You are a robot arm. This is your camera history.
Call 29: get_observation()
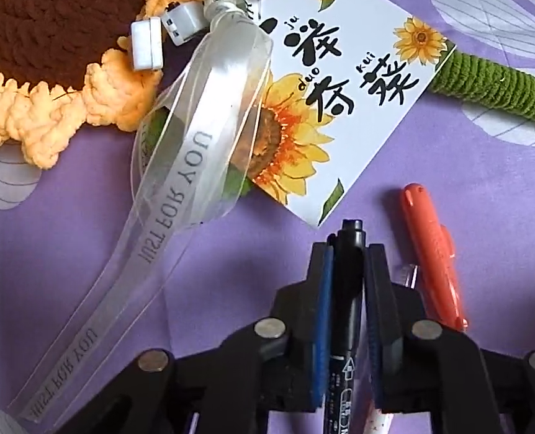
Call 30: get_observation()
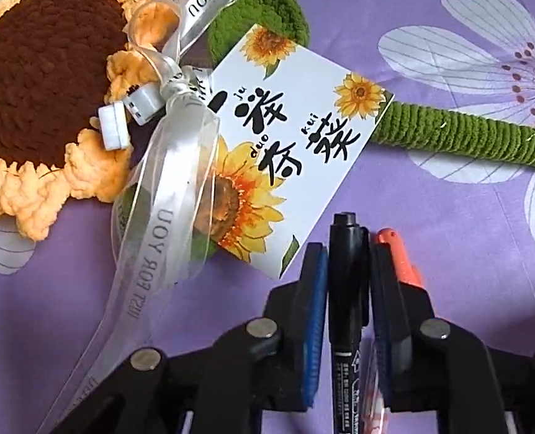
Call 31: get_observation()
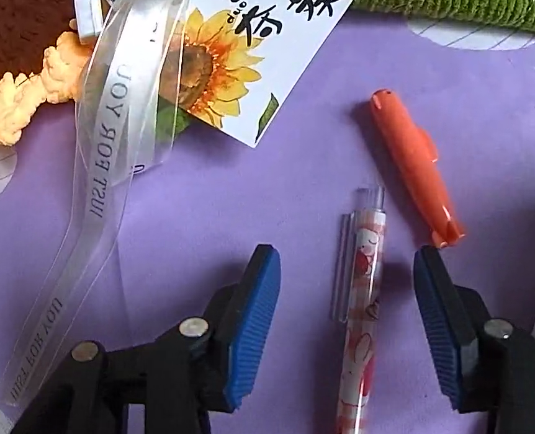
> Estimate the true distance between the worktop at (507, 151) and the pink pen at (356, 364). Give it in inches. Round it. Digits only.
4
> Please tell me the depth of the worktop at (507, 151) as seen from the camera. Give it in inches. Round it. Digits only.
5
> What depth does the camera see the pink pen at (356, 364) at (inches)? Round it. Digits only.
5
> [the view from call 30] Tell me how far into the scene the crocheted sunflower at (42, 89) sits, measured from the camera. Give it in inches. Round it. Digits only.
7
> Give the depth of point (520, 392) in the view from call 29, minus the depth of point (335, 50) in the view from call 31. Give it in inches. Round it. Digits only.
-4
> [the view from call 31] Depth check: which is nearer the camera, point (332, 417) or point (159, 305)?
point (332, 417)
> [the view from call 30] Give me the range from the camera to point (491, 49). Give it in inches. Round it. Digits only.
8
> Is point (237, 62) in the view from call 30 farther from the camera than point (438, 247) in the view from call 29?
Yep
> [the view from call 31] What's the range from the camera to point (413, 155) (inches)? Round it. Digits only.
5
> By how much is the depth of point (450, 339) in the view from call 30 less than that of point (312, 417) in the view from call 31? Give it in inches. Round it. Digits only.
2
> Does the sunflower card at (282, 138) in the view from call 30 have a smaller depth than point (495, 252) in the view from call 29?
Nope
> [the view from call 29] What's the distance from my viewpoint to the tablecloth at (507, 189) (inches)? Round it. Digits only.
6
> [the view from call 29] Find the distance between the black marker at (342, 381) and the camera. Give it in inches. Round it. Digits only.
5
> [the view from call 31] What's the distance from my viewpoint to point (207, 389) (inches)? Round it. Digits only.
3
